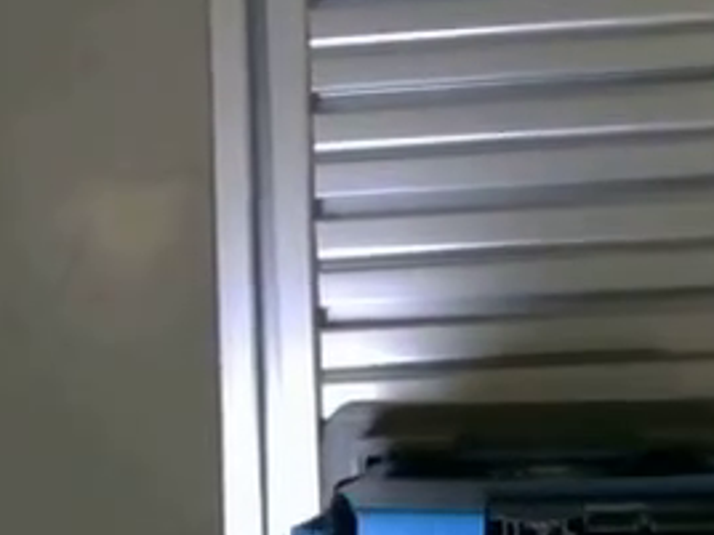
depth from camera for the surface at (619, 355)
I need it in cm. Close to 36.8 centimetres.
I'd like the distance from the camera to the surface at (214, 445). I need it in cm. It's about 123.3 centimetres away.
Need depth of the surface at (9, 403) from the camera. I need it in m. Around 1.281 metres.
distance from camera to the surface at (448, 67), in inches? 15.2 inches from the camera.
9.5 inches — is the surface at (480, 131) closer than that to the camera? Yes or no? No.
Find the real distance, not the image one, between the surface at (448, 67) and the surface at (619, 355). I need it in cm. Somewhere around 12.2 centimetres.
